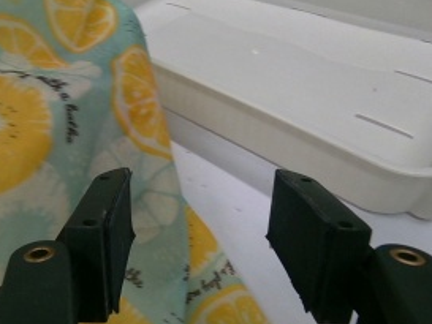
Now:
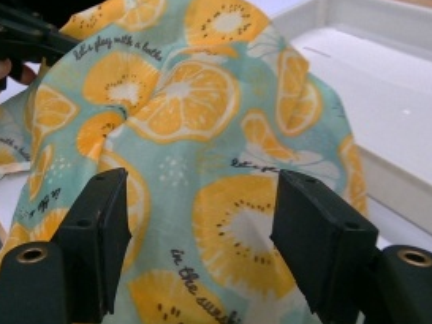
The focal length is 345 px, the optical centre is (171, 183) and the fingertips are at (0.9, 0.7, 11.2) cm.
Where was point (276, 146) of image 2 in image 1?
[50, 59]
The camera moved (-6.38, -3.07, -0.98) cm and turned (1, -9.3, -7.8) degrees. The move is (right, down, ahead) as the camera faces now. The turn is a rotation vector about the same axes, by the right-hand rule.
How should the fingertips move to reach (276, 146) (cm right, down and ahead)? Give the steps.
Same point in image 1: (50, 59)
Lens distortion: small
With the camera's turn undone = (50, 59) rotated by (-1, 9.3, 7.8) degrees = (127, 59)
Disparity in x = 127 - 276 = -149 px
Pixels from centre = 127 - 171 = -44 px
Depth = (focal length * move right - pixels from centre * move ahead) / disparity = (345 * (-6.38) - (-44) * (-0.98)) / (-149) = (-2201.1 - 43.12) / (-149) = -2244.22 / (-149) = 15.1 cm
Right of the camera = (x - centre x) * depth / focal length = (276 - 171) * 15.1 / 345 = 4.6 cm
Down from the camera = (y - centre y) * depth / focal length = (146 - 183) * 15.1 / 345 = -1.6 cm
From the fingertips = (right, down, depth) - fingertips = (4.6, -1.6, 15.1) - (0.9, 0.7, 11.2) = (3.7, -2.3, 3.9) cm
Between the fingers? no
